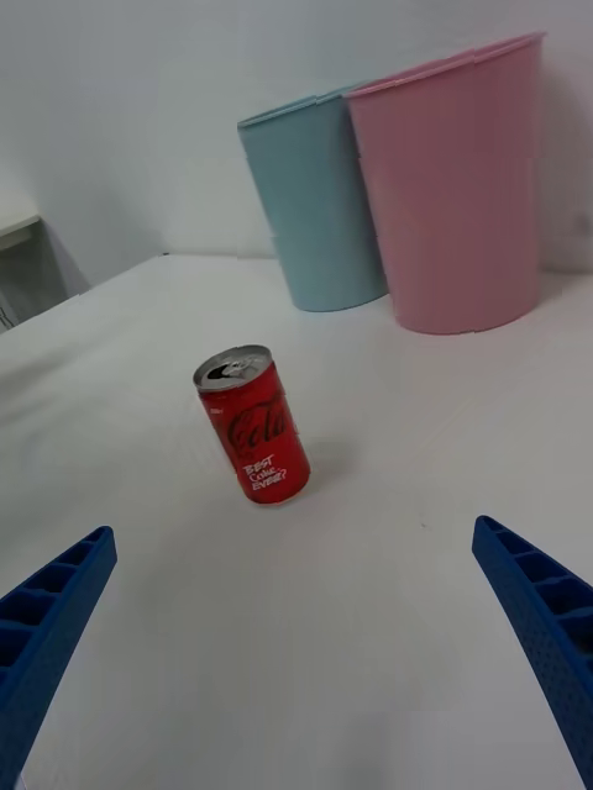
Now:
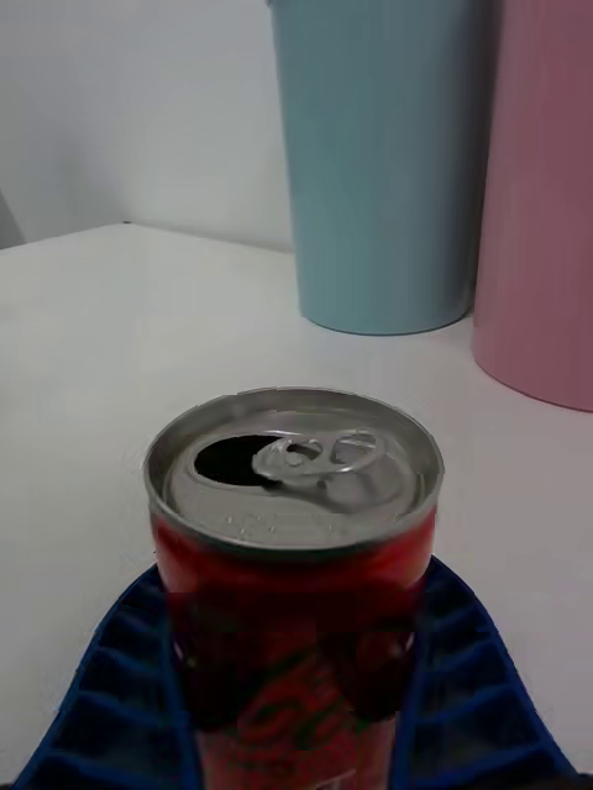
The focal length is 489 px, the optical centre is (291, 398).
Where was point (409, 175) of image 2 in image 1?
[329, 214]
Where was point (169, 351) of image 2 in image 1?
[209, 342]
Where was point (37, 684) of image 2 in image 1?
[175, 480]
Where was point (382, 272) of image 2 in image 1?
[327, 272]
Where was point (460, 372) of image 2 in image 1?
[378, 325]
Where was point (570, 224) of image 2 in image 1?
[399, 238]
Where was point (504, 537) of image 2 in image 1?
[374, 400]
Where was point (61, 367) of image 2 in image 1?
[147, 363]
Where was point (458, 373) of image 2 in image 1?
[377, 326]
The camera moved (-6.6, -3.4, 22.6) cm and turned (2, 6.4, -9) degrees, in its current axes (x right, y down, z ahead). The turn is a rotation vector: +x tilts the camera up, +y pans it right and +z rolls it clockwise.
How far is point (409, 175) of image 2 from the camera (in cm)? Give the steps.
In image 1: (329, 214)
Lens distortion: small
Without the rotation = (329, 214) rotated by (-2, -6.4, 9) degrees = (301, 238)
Shift in x = 301 - 409 = -108 px
Pixels from centre = 301 - 291 = 10 px
Depth = (focal length × move right - pixels from centre × move ahead) / shift = (489 × (-6.6) - 10 × 22.6) / (-108) = (-3227.4 - 226) / (-108) = -3453.4 / (-108) = 32.0 cm
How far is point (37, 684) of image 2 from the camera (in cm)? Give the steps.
In image 1: (175, 480)
Lens distortion: small
Without the rotation = (175, 480) rotated by (-2, -6.4, 9) degrees = (101, 476)
Shift in y = 476 - 684 = -208 px
Pixels from centre = 476 - 398 = 78 px
Depth = (focal length × move down - pixels from centre × move ahead) / shift = (489 × (-3.4) - 78 × 22.6) / (-208) = (-1662.6 - 1762.8) / (-208) = -3425.4 / (-208) = 16.5 cm
